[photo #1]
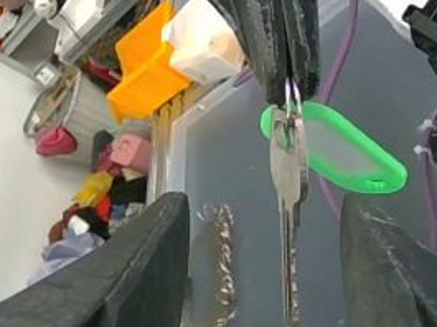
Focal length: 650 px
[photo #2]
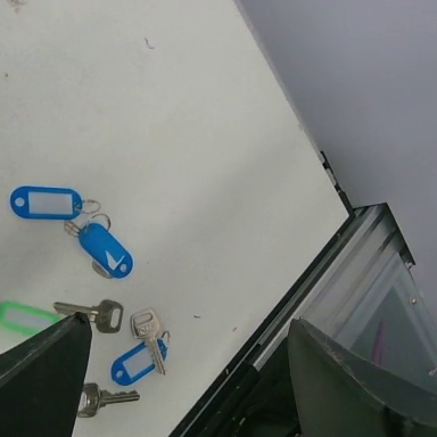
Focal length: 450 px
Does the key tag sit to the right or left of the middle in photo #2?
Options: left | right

left

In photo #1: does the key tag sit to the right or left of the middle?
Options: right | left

right

